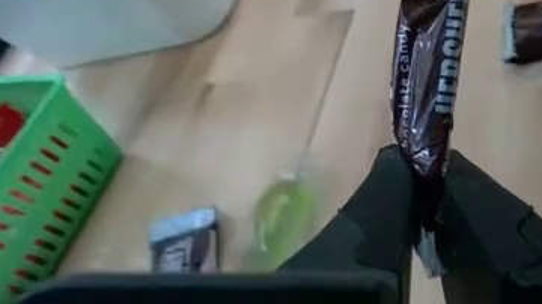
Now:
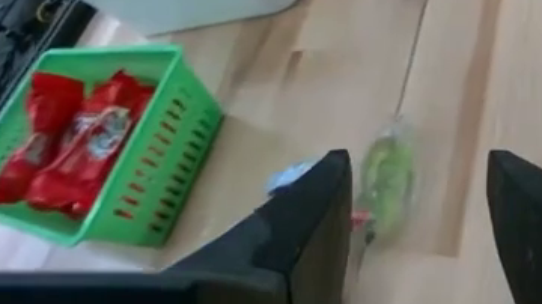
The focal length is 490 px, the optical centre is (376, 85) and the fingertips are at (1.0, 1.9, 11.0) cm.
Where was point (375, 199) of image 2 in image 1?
[267, 252]
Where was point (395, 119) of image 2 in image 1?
[303, 157]
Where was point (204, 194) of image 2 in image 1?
[84, 248]
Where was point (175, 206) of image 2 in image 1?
[48, 263]
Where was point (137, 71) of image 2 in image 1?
[21, 104]
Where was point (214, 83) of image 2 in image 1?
[117, 119]
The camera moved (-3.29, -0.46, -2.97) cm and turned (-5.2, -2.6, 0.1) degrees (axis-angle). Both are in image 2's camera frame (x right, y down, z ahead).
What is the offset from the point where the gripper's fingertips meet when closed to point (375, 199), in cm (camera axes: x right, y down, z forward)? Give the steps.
Match in image 1: (267, 252)
Lens distortion: small
Corrected for the turn = (267, 252) rotated by (5.2, 2.6, -0.1) degrees = (293, 203)
Parallax in x = 293 - 375 = -82 px
Pixels from centre = 293 - 376 = -83 px
Depth = (focal length * move right - pixels from centre * move ahead) / parallax = (490 * (-3.29) - (-83) * (-2.97)) / (-82) = (-1612.1 - 246.51) / (-82) = -1858.61 / (-82) = 22.7 cm
Right of the camera = (x - centre x) * depth / focal length = (375 - 376) * 22.7 / 490 = 0.0 cm
Down from the camera = (y - centre y) * depth / focal length = (199 - 85) * 22.7 / 490 = 5.3 cm
Offset = (right, down, depth) - fingertips = (0.0, 5.3, 22.7) - (1.0, 1.9, 11.0) = (-1.0, 3.4, 11.7) cm
Would the fingertips close on that exact spot? no
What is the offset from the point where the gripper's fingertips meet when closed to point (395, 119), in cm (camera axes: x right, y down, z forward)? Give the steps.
Match in image 1: (303, 157)
Lens distortion: small
Corrected for the turn = (303, 157) rotated by (5.2, 2.6, -0.1) degrees = (326, 112)
Parallax in x = 326 - 395 = -69 px
Pixels from centre = 326 - 376 = -50 px
Depth = (focal length * move right - pixels from centre * move ahead) / parallax = (490 * (-3.29) - (-50) * (-2.97)) / (-69) = (-1612.1 - 148.5) / (-69) = -1760.6 / (-69) = 25.5 cm
Right of the camera = (x - centre x) * depth / focal length = (395 - 376) * 25.5 / 490 = 1.0 cm
Down from the camera = (y - centre y) * depth / focal length = (119 - 85) * 25.5 / 490 = 1.8 cm
Offset = (right, down, depth) - fingertips = (1.0, 1.8, 25.5) - (1.0, 1.9, 11.0) = (0.0, -0.1, 14.5) cm
Would the fingertips close on that exact spot? no
